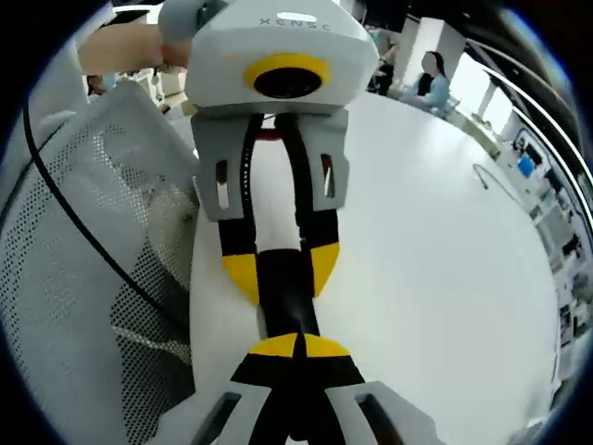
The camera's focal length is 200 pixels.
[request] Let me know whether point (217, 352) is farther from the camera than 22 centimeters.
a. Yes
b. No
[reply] b
